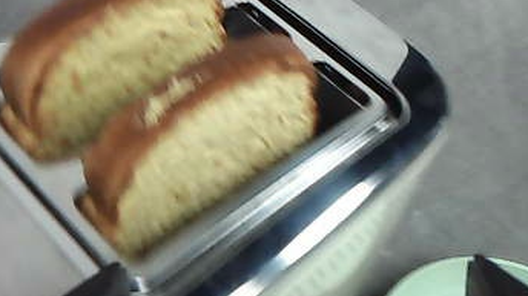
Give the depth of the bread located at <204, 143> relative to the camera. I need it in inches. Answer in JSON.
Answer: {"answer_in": 10.1}
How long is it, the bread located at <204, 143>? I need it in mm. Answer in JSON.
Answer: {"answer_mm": 102}
